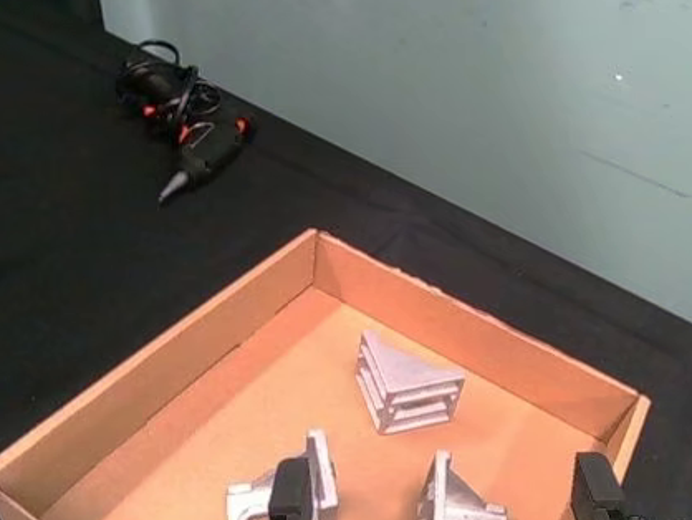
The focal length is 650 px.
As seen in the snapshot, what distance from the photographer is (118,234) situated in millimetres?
418

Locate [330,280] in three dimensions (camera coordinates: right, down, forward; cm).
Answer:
(-0.9, 1.2, 38.8)

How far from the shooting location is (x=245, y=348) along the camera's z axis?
352 millimetres

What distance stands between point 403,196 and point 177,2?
0.70m

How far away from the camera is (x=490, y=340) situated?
340 millimetres

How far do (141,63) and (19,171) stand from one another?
0.12 metres

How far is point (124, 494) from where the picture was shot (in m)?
0.28

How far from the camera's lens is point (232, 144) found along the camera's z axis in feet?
1.61

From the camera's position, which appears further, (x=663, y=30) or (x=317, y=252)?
(x=663, y=30)

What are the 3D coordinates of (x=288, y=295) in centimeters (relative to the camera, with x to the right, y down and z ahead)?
(-3.2, 2.0, 37.9)

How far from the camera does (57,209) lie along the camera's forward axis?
0.43m

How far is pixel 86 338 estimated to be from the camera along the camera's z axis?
0.35 metres

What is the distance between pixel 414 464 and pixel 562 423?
87 mm

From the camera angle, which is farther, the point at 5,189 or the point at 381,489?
the point at 5,189

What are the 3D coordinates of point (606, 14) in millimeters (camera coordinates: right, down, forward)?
(254, -240, 612)

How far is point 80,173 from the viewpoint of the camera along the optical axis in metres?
0.47

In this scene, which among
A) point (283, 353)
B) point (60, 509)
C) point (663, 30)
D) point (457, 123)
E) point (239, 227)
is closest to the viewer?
point (60, 509)

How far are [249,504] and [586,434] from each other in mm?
175

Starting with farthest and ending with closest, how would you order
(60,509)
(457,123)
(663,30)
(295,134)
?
(457,123), (663,30), (295,134), (60,509)

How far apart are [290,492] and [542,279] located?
1.044 ft

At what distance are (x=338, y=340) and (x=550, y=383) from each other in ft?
0.38

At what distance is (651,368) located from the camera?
14.80 inches

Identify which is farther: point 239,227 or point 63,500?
point 239,227
